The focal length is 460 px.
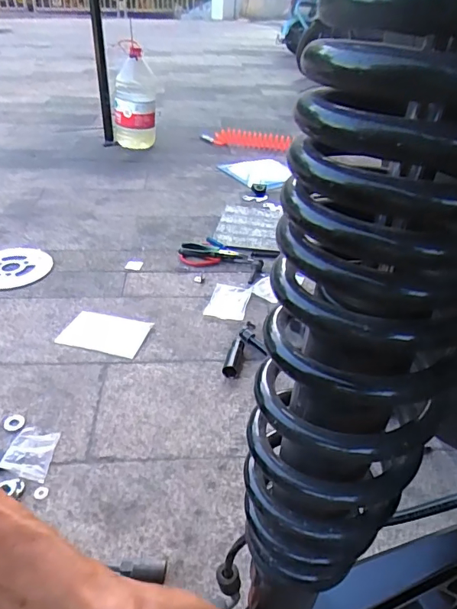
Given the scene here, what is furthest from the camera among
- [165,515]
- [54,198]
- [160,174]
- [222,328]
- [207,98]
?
[207,98]

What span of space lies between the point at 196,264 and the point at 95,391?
1.317ft

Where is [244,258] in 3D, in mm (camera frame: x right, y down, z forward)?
(38, -107, 1056)

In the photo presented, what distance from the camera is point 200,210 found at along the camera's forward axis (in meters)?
1.250

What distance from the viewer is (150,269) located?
3.288 ft

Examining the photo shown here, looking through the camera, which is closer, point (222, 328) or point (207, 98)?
point (222, 328)

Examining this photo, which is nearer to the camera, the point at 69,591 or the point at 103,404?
the point at 69,591

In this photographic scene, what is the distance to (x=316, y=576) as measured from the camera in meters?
0.166

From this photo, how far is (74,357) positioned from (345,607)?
62.5cm

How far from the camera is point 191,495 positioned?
1.901 feet

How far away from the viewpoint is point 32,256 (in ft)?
3.328

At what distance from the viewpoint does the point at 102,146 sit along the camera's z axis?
1627mm

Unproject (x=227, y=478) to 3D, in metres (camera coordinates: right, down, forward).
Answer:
(-0.002, 0.229, 0.600)

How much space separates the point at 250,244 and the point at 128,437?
1.984 ft

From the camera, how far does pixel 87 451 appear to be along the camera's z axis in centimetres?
62.4

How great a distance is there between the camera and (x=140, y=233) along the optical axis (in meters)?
1.155

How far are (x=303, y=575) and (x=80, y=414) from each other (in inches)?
22.36

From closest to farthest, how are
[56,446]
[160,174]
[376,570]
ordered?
[376,570] → [56,446] → [160,174]

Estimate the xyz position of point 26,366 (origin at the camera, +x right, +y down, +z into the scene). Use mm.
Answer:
(-330, 102, 747)

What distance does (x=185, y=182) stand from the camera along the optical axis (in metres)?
1.408

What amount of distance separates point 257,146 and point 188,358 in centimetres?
123.8

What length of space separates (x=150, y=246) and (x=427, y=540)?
91.5 cm
